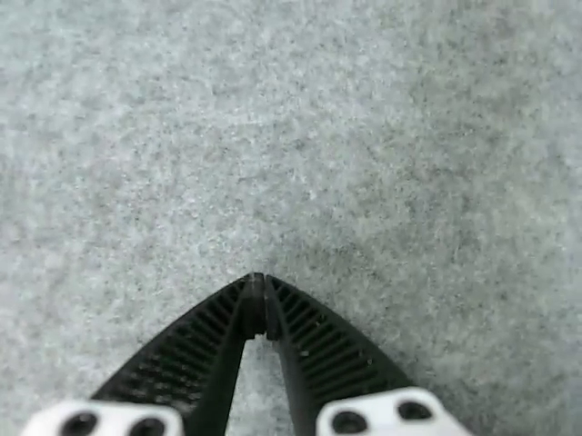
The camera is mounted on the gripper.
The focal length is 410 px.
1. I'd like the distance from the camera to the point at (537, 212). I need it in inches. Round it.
5 inches.
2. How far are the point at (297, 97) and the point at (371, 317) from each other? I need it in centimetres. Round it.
8 centimetres.
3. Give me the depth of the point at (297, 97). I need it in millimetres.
138 millimetres.
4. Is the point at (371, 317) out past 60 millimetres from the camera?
Yes.
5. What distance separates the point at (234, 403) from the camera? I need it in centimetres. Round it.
13 centimetres.
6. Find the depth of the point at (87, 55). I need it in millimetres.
142 millimetres.
